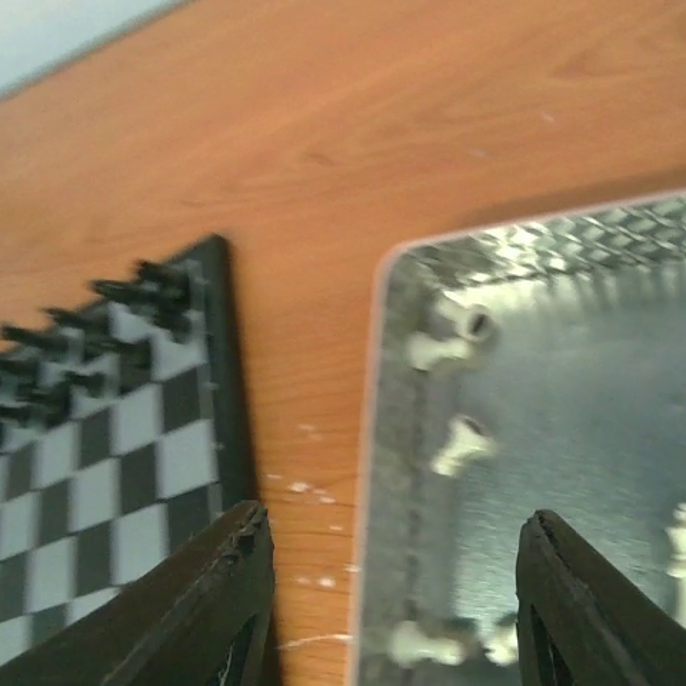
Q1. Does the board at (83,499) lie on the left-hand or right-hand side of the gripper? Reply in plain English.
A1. Left, as far as I can tell.

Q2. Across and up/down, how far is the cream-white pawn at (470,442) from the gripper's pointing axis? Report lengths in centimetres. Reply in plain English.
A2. It's 2.7 centimeters to the right and 6.1 centimeters down in the gripper's frame.

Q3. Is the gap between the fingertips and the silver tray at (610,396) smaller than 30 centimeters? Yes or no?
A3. Yes

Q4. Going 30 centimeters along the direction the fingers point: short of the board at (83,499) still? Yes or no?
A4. No

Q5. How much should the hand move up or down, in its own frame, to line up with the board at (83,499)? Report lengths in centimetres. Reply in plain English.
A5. The up/down offset of the board at (83,499) from the tool axis, in the gripper frame, is 13.9 centimeters down.

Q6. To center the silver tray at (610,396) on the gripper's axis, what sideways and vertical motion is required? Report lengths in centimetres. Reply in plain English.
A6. In the gripper frame, pointing the fingers straight at the silver tray at (610,396) calls for a shift of 7.8 centimeters to the right and 4.2 centimeters down.

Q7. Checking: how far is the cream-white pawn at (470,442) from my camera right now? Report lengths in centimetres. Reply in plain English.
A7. 21.4 centimeters.

